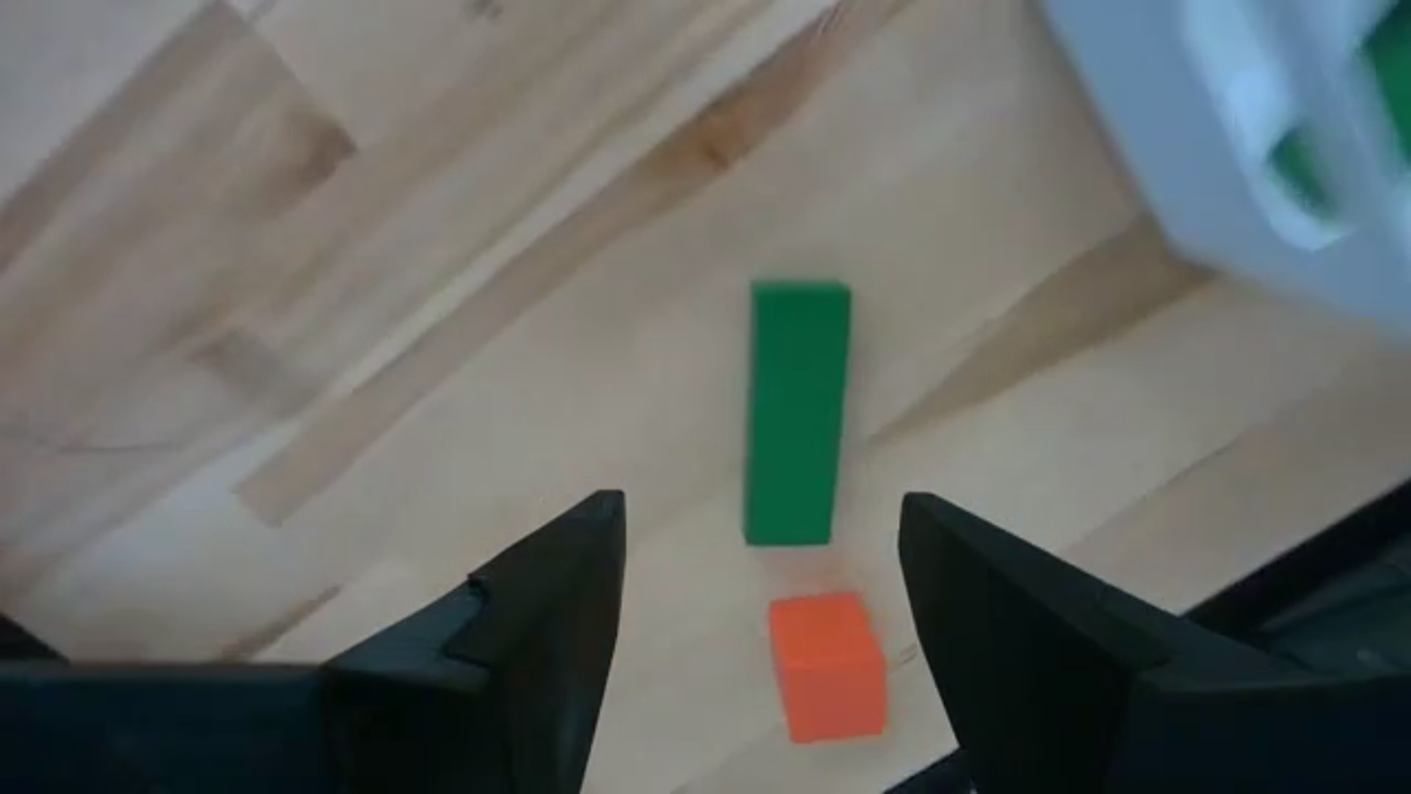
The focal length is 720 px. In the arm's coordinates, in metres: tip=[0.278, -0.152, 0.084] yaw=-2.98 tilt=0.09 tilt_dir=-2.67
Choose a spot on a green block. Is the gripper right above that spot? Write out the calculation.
Green block: pixel (796, 413)
Going straight down, the gripper lands at: (719, 362)
Error right in the image ≈ 0.020 m
Error up in the image ≈ -0.013 m
Image right, in the arm's axes = (cos(yaw), sin(yaw)) = (cos(-2.98), sin(-2.98)) = (-0.987, -0.161)
Image up, in the arm's axes = (-sin(yaw), cos(yaw)) = (0.161, -0.987)
Move = error right × image right + error up × image up = 0.020 × (-0.987, -0.161) + (-0.013) × (0.161, -0.987) = (-0.022, 0.010) m
Target = tip + move = (0.278, -0.152) + (-0.022, 0.010) = (0.256, -0.142) m
Length of the move = √((-0.022)² + 0.010²) = 0.024 m
Lined up (within 0.02 m)? 0.024 ≥ 0.02, so no
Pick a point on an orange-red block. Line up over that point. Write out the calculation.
Orange-red block: pixel (827, 660)
Going straight down, the gripper lands at: (719, 362)
Error right in the image ≈ 0.029 m
Error up in the image ≈ -0.084 m
Image right, in the arm's axes = (cos(yaw), sin(yaw)) = (cos(-2.98), sin(-2.98)) = (-0.987, -0.161)
Image up, in the arm's axes = (-sin(yaw), cos(yaw)) = (0.161, -0.987)
Move = error right × image right + error up × image up = 0.029 × (-0.987, -0.161) + (-0.084) × (0.161, -0.987) = (-0.042, 0.078) m
Target = tip + move = (0.278, -0.152) + (-0.042, 0.078) = (0.236, -0.074) m
Length of the move = √((-0.042)² + 0.078²) = 0.089 m
Already lined up (within 0.02 m)? 0.089 ≥ 0.02, so no
